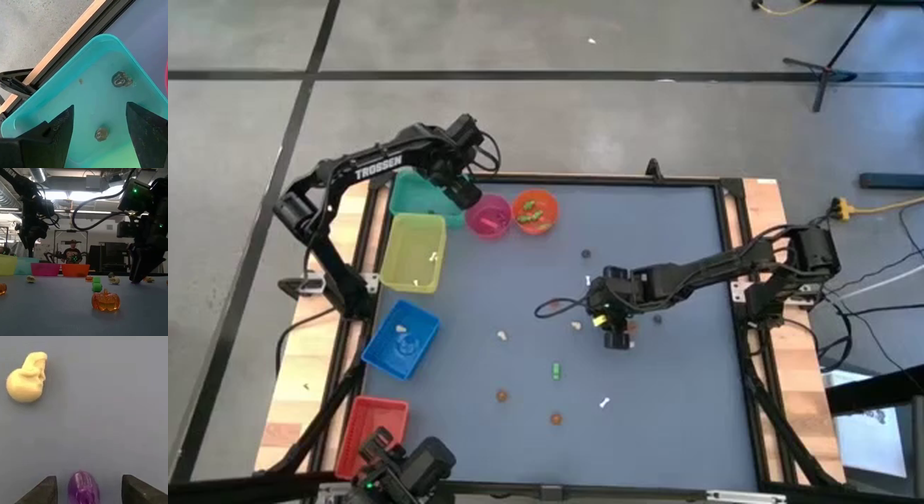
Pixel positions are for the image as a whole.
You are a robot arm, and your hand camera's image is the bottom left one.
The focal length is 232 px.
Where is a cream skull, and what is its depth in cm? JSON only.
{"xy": [26, 378], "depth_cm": 10.0}
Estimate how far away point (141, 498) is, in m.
0.082
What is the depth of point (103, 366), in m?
0.113
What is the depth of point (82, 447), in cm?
11.1
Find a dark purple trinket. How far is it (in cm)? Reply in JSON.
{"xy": [82, 495], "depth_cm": 10.6}
